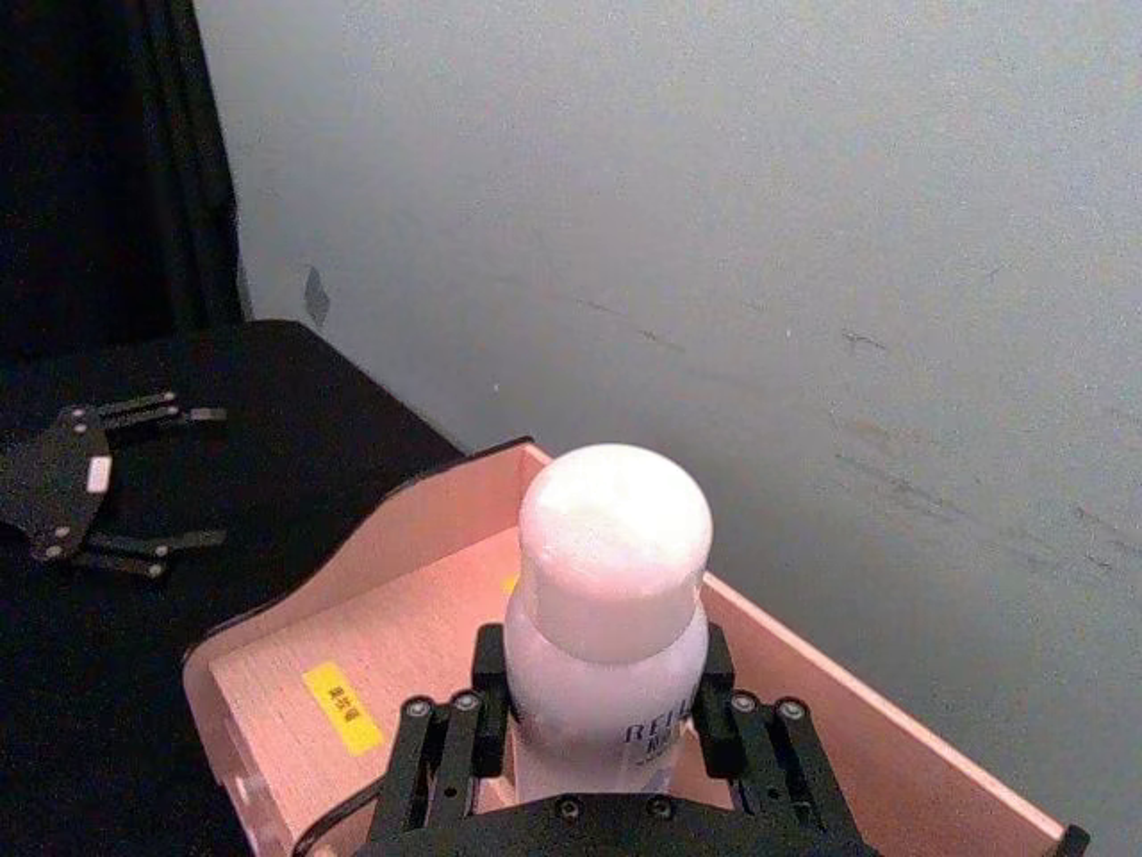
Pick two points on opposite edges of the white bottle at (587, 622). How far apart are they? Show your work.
Real size ≈ 3.9 cm
Edge pixels: (505, 620), (705, 627)
Size in the image = sqrt((705 - 505)^2 + (627 - 620)^2) = 200 px
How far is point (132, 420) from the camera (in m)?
0.360
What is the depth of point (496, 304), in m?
0.526
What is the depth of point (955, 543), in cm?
31.1
